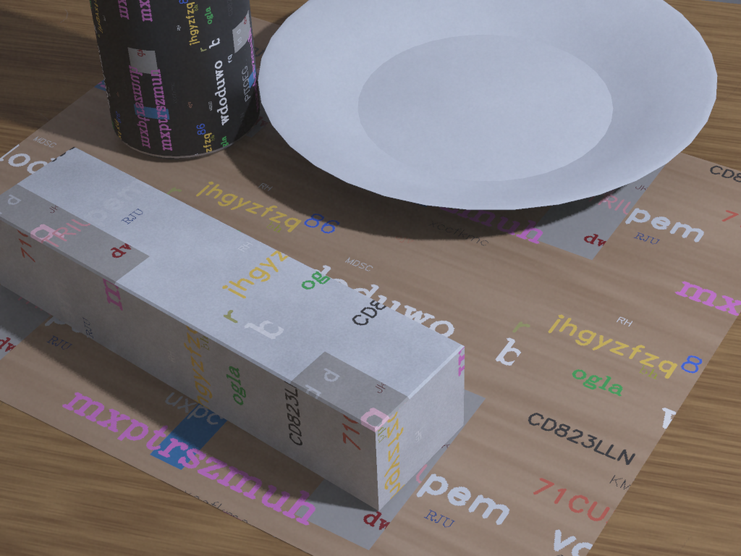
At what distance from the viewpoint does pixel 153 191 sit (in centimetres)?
54.9

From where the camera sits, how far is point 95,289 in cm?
52.2

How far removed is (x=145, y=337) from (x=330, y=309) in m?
0.071

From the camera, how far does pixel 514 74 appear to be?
66.3 centimetres

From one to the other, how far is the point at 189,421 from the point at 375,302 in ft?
0.262

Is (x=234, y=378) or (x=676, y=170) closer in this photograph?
(x=234, y=378)

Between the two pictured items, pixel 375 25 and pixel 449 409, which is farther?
pixel 375 25

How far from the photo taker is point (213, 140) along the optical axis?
62.2 centimetres

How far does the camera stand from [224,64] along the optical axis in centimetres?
60.4

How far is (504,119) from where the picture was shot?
63.7 centimetres

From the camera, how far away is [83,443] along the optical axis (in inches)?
20.02

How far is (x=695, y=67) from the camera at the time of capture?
0.633 metres

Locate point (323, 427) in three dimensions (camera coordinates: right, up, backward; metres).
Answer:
(-0.015, -0.049, -0.473)

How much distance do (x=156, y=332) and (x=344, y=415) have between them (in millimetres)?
87

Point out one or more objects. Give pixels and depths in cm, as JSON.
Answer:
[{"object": "box", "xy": [234, 324], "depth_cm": 49.2}]

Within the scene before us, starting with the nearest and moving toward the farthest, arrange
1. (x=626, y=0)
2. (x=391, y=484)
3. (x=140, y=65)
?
1. (x=391, y=484)
2. (x=140, y=65)
3. (x=626, y=0)

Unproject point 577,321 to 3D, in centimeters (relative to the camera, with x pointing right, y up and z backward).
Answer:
(7.8, -1.6, -54.6)

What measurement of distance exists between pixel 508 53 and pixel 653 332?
0.189 metres
